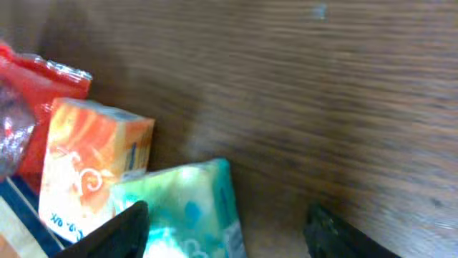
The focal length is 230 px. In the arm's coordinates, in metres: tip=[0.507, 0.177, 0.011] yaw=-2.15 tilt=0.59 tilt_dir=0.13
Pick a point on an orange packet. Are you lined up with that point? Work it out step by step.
Orange packet: at (99, 135)
Going straight down, the gripper lands at: (226, 213)
Offset right in the image: about -0.061 m
Offset up in the image: about 0.031 m
Image right, in the arm's axes = (cos(yaw), sin(yaw)) = (cos(-2.15), sin(-2.15)) = (-0.547, -0.837)
Image up, in the arm's axes = (-sin(yaw), cos(yaw)) = (0.837, -0.547)
Move = offset right * image right + offset up * image up = -0.061 * (-0.547, -0.837) + 0.031 * (0.837, -0.547) = (0.059, 0.034) m
Goal = tip + move = (0.507, 0.177) + (0.059, 0.034) = (0.566, 0.211) m
Distance to move = sqrt(0.059^2 + 0.034^2) = 0.068 m
Lined up (within 0.02 m)? 0.068 >= 0.02, so no
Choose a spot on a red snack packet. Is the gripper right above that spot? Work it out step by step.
Red snack packet: at (45, 81)
Going straight down, the gripper lands at: (226, 213)
Offset right in the image: about -0.109 m
Offset up in the image: about 0.060 m
Image right, in the arm's axes = (cos(yaw), sin(yaw)) = (cos(-2.15), sin(-2.15)) = (-0.547, -0.837)
Image up, in the arm's axes = (-sin(yaw), cos(yaw)) = (0.837, -0.547)
Move = offset right * image right + offset up * image up = -0.109 * (-0.547, -0.837) + 0.060 * (0.837, -0.547) = (0.110, 0.058) m
Goal = tip + move = (0.507, 0.177) + (0.110, 0.058) = (0.617, 0.235) m
Distance to move = sqrt(0.110^2 + 0.058^2) = 0.124 m
Lined up (within 0.02 m)? 0.124 >= 0.02, so no
